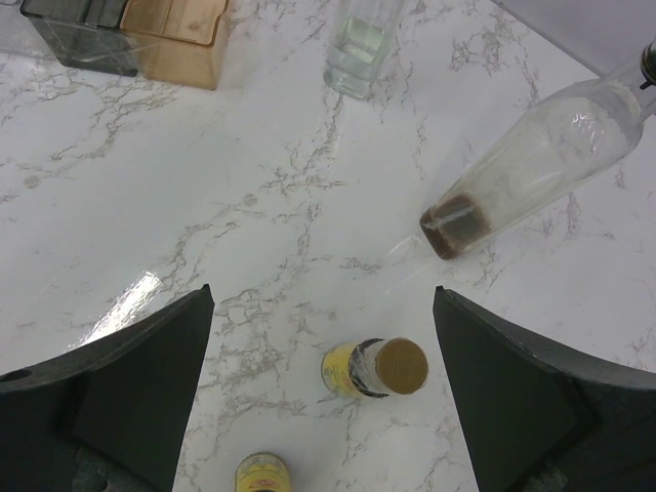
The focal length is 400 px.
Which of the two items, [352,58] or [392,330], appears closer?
[392,330]

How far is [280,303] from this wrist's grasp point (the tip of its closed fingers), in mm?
216

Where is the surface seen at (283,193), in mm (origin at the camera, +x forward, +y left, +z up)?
(392, 42, 52)

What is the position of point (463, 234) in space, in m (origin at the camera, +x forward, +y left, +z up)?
(0.344, -0.118, 0.011)

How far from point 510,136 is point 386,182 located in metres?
0.167

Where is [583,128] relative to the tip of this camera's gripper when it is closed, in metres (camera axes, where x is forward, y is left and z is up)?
(0.069, -0.143, 0.086)

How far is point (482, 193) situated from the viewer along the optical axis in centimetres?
29.4

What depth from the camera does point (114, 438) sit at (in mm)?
84

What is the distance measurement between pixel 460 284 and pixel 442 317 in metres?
0.266

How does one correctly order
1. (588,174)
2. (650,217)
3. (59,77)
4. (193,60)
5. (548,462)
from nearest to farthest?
1. (548,462)
2. (588,174)
3. (193,60)
4. (59,77)
5. (650,217)

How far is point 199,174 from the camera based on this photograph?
384mm

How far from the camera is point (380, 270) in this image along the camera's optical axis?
0.384 metres

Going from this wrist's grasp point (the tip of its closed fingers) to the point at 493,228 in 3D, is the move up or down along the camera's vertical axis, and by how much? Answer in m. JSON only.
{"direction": "up", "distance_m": 0.035}

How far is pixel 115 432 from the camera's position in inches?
3.30

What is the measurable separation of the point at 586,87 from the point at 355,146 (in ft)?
0.761

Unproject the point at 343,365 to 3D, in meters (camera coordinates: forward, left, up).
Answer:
(0.265, -0.012, -0.078)

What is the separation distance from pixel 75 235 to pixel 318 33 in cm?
33.5

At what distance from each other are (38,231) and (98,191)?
0.060 meters

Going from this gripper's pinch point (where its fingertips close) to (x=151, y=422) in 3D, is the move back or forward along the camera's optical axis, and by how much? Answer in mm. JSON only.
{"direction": "back", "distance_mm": 48}

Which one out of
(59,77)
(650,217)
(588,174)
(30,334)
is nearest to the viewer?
(588,174)

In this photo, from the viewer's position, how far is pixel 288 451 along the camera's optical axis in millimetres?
325

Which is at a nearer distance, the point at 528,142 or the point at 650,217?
the point at 528,142

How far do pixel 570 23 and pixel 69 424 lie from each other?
0.654 metres

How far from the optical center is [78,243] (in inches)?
13.69

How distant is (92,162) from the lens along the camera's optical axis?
0.372 metres

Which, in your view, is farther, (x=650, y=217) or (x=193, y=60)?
(x=650, y=217)

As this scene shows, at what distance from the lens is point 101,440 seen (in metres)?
0.079
